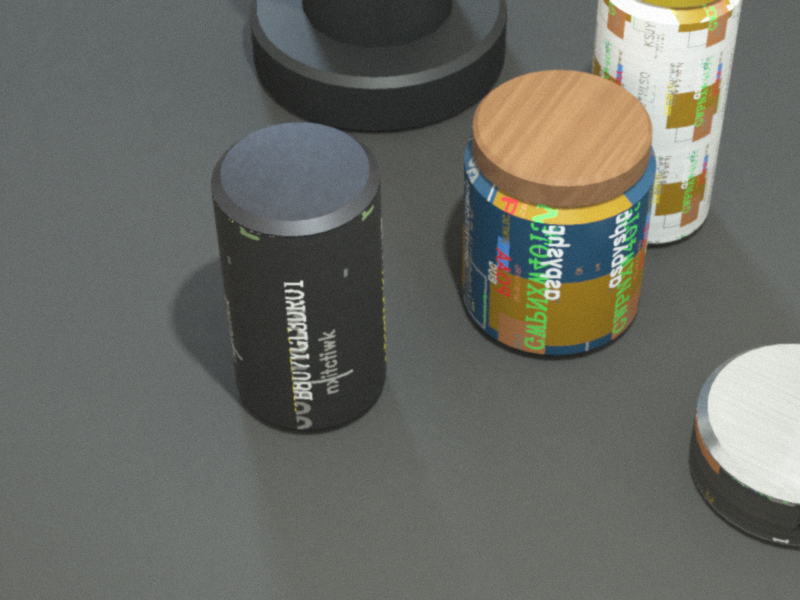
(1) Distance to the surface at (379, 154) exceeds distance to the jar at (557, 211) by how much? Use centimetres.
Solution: 16.1 centimeters.
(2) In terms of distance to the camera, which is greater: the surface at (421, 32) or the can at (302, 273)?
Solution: The surface at (421, 32).
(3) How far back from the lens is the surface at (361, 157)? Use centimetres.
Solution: 65.2 centimeters.
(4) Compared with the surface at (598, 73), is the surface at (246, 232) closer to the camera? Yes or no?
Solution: Yes.
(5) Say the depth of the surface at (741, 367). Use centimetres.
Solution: 68.9 centimeters.
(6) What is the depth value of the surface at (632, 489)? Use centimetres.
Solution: 69.0 centimeters.
